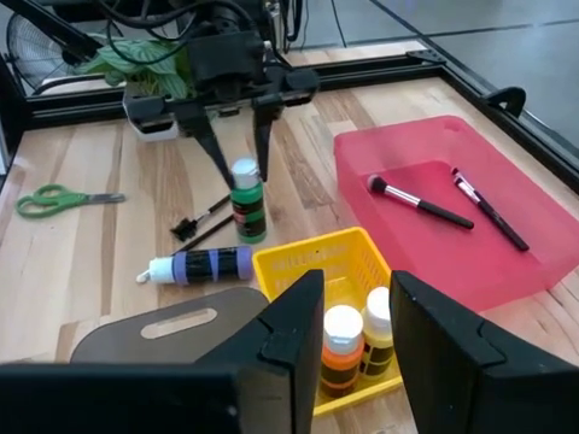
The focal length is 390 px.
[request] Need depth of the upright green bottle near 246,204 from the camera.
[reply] 403 millimeters
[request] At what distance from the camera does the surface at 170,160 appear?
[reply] 571 millimeters
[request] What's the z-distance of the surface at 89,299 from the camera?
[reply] 408 millimeters
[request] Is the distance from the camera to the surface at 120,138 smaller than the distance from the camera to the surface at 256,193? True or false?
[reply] false
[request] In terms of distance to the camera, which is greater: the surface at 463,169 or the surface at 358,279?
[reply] the surface at 463,169
